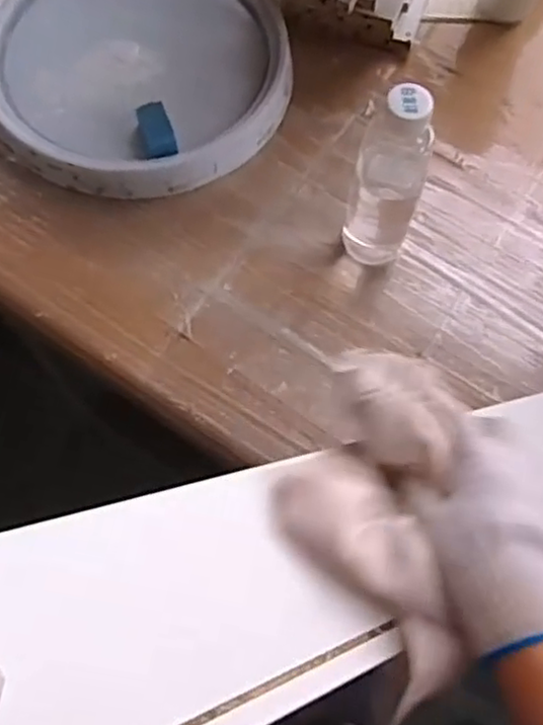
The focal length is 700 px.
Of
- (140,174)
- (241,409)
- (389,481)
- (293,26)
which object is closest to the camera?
(389,481)

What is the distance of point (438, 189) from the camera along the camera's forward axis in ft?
2.169

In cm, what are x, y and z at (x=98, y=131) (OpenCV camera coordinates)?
(-16.1, -21.6, 65.1)

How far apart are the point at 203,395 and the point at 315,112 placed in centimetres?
31.6

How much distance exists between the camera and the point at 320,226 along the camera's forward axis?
2.123 feet

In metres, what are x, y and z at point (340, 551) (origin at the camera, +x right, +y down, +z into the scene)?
(0.037, 0.101, 0.376)

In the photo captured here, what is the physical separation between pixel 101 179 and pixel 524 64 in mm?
483

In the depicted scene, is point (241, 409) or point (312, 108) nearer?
point (241, 409)

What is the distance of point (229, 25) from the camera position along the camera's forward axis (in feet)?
2.320

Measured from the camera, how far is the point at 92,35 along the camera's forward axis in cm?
71.1

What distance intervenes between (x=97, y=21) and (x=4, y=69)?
110 millimetres

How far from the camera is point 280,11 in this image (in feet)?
2.313

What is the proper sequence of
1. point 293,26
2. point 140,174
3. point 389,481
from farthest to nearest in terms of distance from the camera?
point 293,26 → point 140,174 → point 389,481

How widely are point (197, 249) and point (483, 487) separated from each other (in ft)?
1.176

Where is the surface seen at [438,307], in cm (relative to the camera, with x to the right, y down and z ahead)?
(15.0, -5.0, 62.2)

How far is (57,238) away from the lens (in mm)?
643

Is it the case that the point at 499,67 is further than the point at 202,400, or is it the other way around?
the point at 499,67

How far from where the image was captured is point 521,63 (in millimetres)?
763

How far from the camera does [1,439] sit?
4.962 ft

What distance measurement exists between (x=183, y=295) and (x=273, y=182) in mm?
145

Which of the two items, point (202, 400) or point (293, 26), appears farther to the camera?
point (293, 26)

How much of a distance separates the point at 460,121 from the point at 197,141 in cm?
34.4

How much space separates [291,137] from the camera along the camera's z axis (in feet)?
2.256
